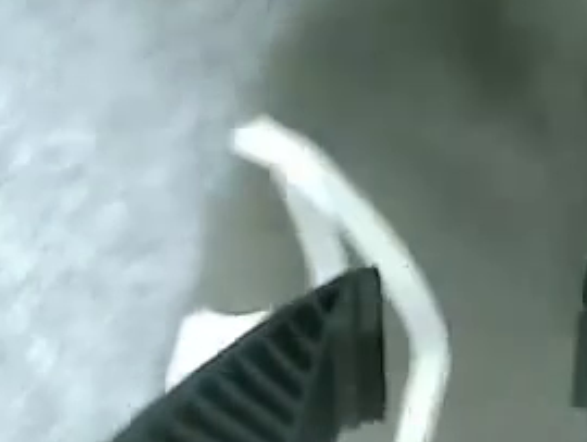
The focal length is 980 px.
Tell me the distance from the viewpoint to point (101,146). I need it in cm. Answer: Around 20.6 cm.
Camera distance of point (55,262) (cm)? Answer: It's roughly 21.5 cm from the lens.
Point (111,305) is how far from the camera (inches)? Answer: 8.4 in from the camera.
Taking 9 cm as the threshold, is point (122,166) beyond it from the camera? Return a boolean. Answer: true
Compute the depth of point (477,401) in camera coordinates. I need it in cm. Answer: Close to 18.6 cm.
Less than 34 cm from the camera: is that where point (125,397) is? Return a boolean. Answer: true
